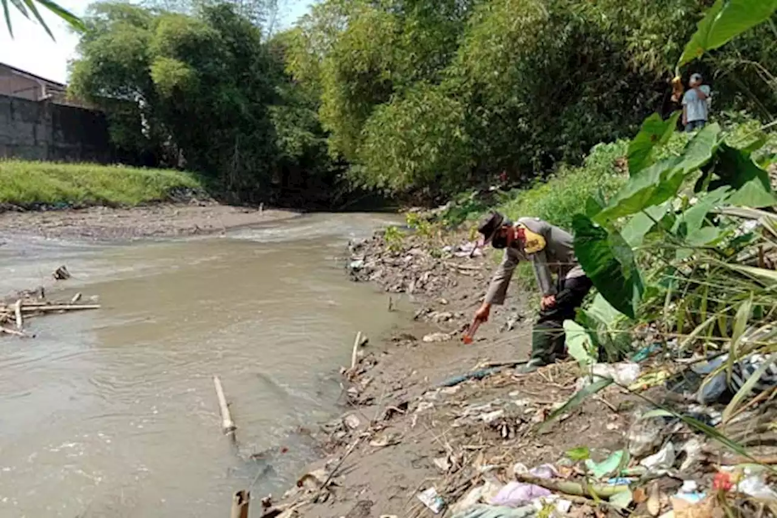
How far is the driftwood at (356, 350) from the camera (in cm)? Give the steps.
Endpoints: (359, 331), (352, 368)
Actual size ~ 37.2 cm
Apparent size = sqrt((359 - 352)**2 + (368 - 331)**2) = 38 px
Focal length ~ 620 px
Depth = focal length * actual size / apparent size = 620 * 37.2 / 38 = 606.9 cm
